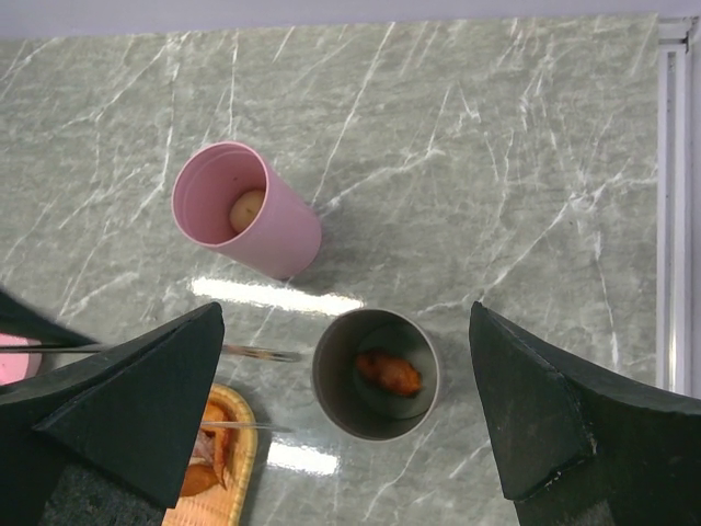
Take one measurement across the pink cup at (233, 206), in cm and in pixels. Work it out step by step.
True size ≈ 18.0 cm
Edge pixels: (188, 161), (299, 272)
Size in pixels = √((299 - 188)² + (272 - 161)²) = 157 px
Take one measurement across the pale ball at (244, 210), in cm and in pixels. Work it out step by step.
True size ≈ 5.5 cm
Edge pixels: (233, 229), (257, 190)
Size in pixels = √((257 - 233)² + (229 - 190)²) = 46 px
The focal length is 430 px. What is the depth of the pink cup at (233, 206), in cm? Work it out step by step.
Distance = focal length · true size / size in pixels = 430 · 18.0 / 157 = 49.3 cm
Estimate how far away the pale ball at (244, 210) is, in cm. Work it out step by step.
Distance = focal length · true size / size in pixels = 430 · 5.5 / 46 = 51.4 cm
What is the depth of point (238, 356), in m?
0.53
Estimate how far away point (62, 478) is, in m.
0.07
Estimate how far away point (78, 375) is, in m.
0.09
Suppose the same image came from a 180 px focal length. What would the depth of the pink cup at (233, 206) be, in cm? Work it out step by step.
Distance = focal length · true size / size in pixels = 180 · 18.0 / 157 = 20.6 cm
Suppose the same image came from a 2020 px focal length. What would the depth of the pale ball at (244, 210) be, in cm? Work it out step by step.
Distance = focal length · true size / size in pixels = 2020 · 5.5 / 46 = 241.5 cm
